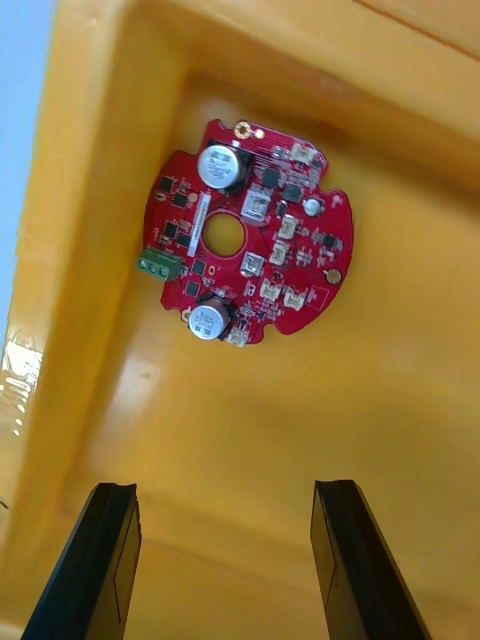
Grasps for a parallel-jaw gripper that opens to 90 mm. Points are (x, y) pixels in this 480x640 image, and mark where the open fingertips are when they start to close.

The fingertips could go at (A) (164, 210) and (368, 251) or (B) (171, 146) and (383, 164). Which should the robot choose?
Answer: A

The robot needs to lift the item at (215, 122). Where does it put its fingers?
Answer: [[179, 171], [376, 239]]

